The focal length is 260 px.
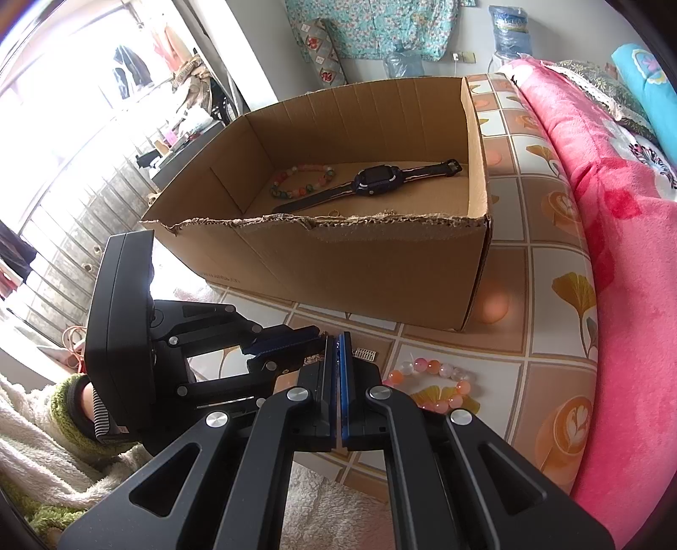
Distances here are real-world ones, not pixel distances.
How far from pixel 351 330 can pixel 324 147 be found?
0.254 m

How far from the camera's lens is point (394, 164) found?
303 millimetres

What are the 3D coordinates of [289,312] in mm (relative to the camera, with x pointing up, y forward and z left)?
(-30, 233, 42)

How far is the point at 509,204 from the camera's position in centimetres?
20.8

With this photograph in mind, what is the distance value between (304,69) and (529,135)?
2.004m

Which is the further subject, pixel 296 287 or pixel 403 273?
pixel 296 287

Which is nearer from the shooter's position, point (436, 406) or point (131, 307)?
point (131, 307)

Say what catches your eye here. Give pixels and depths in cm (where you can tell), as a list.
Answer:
- multicoloured bead bracelet (301, 181)
- dark watch (375, 182): 27.0 cm

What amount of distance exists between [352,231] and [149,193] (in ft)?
9.058

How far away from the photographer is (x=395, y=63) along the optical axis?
128.7 cm

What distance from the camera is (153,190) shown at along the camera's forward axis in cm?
200.3

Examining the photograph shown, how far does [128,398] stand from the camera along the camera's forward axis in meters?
0.071

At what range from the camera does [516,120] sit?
0.268 m

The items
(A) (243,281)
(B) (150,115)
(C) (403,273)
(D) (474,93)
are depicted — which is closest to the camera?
(C) (403,273)

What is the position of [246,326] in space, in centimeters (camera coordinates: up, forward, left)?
(-3.4, 17.7, 6.4)

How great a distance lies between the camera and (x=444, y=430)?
0.064 meters

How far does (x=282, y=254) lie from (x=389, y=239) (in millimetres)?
74

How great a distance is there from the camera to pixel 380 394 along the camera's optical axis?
78mm
